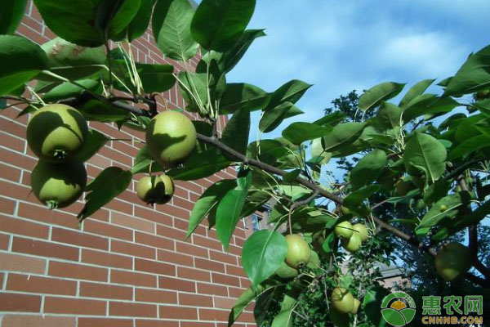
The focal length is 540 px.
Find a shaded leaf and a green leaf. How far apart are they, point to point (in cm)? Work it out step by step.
Shaded leaf: pixel (263, 255), depth: about 67.1 cm
Green leaf: pixel (231, 209), depth: about 68.4 cm
Offset across the image: about 6.9 cm
Depth offset = 68.4 - 67.1 = 1.3 cm
Distance = sqrt(offset across the image^2 + depth offset^2) = sqrt(6.9^2 + 1.3^2) = 7.0 cm
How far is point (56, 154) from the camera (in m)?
0.66
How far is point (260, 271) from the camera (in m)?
0.65
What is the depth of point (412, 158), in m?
0.95
